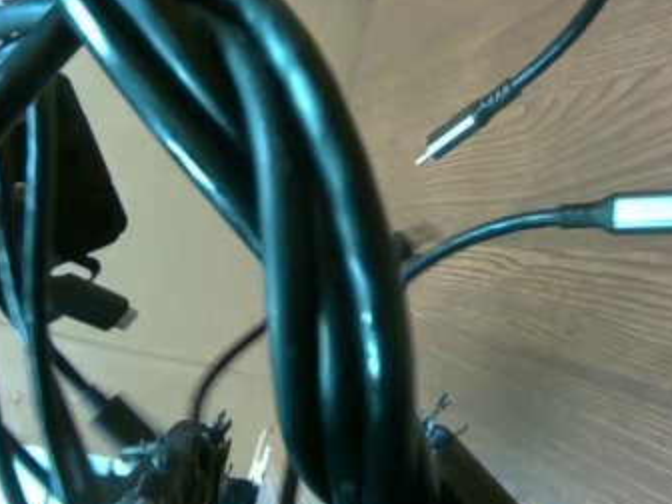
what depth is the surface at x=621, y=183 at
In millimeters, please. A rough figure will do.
415
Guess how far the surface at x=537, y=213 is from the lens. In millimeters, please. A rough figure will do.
469
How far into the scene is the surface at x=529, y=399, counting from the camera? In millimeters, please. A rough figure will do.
452
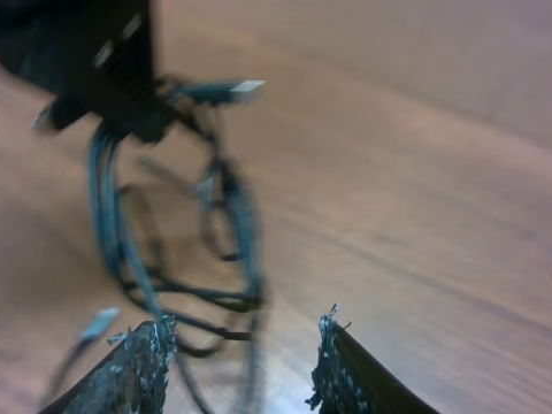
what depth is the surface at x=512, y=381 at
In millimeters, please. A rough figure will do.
304
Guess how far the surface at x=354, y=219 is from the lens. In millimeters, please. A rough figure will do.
393
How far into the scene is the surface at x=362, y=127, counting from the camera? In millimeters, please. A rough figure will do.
488
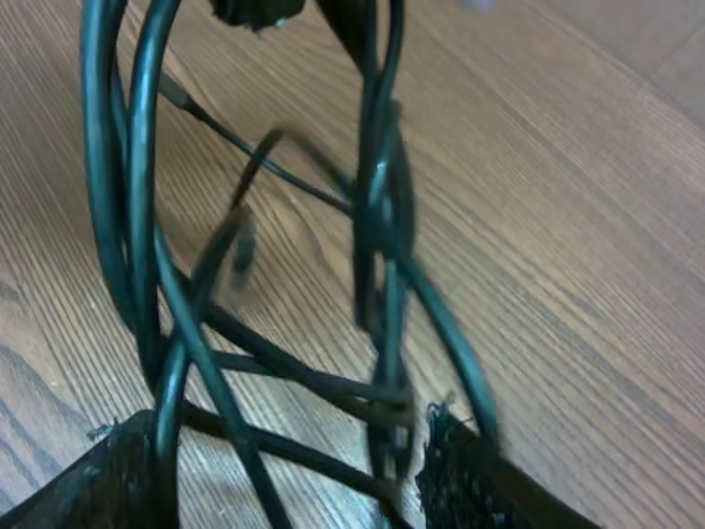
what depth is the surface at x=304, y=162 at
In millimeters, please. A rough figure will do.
317
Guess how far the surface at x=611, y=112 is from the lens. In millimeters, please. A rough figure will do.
430
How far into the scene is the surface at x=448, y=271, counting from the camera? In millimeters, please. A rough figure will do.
307
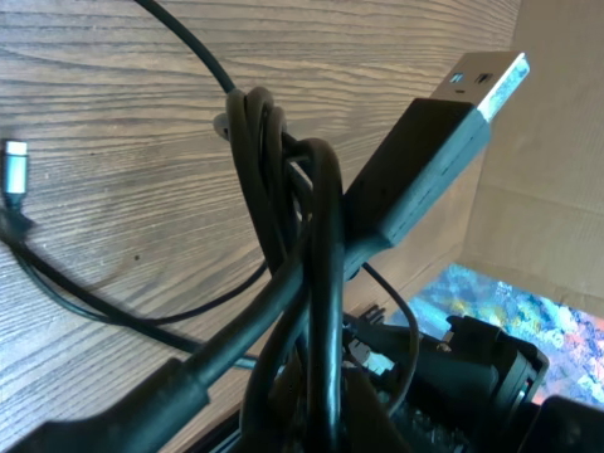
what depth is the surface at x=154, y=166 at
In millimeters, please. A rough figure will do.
292
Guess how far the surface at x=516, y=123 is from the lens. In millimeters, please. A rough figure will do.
805
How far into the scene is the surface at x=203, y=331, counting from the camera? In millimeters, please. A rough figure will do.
381
